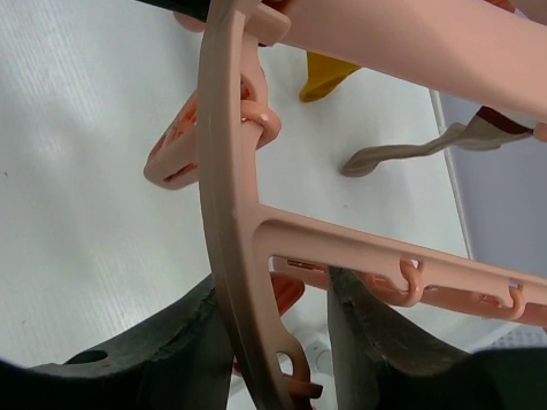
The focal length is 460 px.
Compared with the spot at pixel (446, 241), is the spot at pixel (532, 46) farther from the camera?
no
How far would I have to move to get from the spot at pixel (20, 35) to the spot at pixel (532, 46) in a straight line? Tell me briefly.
Just about 41.9 cm.
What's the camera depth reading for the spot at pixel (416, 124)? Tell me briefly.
Estimated at 61.5 cm.
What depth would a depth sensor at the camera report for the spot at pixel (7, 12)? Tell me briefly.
39.9 cm from the camera.
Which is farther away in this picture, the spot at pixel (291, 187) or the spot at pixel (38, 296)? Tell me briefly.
The spot at pixel (291, 187).
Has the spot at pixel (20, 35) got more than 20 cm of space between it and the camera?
yes
